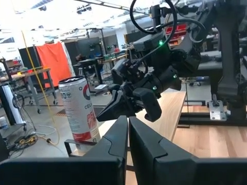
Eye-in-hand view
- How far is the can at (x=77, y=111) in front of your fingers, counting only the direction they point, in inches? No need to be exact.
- 8 inches from the fingertips.
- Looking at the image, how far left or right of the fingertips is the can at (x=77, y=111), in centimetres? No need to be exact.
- Roughly 8 centimetres to the left for the can at (x=77, y=111).
